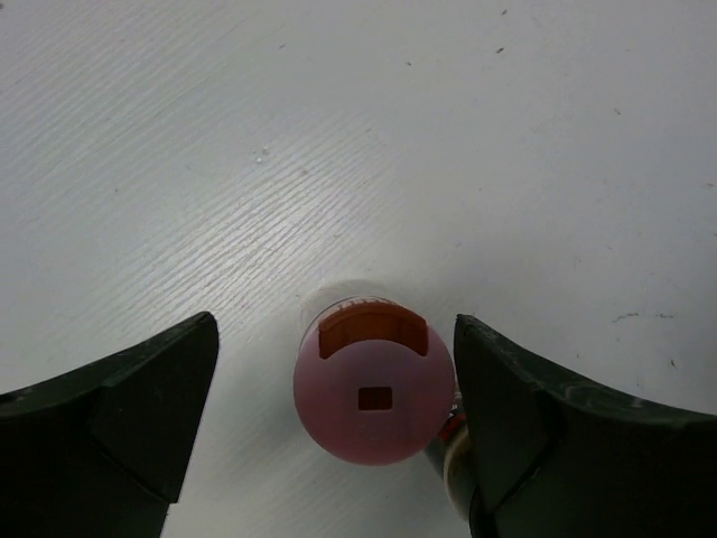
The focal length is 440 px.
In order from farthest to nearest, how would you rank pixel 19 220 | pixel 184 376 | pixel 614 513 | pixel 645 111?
pixel 645 111
pixel 19 220
pixel 184 376
pixel 614 513

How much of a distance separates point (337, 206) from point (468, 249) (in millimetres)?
73

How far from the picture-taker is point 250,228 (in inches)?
9.02

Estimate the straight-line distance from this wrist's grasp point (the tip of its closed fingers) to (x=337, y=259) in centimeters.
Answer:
8.5

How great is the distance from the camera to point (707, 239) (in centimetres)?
24.2

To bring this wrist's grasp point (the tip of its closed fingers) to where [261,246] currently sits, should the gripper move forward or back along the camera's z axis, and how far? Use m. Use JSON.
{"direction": "forward", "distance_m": 0.080}

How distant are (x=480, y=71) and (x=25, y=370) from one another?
0.935ft

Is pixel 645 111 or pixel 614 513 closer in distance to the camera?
pixel 614 513

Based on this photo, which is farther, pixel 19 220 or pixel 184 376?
pixel 19 220

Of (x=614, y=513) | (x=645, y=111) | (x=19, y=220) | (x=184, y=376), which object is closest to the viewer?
(x=614, y=513)

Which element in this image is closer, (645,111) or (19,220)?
(19,220)

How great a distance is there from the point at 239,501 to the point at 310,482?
1.48 inches

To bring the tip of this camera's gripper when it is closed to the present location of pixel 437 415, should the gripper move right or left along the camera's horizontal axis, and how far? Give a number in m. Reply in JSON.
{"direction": "right", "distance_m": 0.030}

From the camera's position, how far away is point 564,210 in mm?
238

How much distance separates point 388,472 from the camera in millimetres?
228

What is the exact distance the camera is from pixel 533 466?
8.3 cm

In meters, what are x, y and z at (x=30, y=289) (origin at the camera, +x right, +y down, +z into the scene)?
(-0.163, 0.008, 0.222)

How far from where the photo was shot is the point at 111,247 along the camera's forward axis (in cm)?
22.5

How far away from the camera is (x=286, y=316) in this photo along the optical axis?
0.228 meters

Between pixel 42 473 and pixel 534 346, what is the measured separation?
223 millimetres

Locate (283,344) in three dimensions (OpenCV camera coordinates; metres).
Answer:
(-0.034, 0.037, 0.228)

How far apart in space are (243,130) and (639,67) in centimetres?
22.2

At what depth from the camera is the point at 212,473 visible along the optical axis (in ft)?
0.733

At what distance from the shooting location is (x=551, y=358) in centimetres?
23.5

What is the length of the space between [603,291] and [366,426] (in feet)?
0.587

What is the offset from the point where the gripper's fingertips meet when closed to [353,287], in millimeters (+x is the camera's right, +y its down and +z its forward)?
(7, -9, 81)

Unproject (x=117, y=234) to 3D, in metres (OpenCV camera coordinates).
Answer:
(-0.120, -0.020, 0.225)
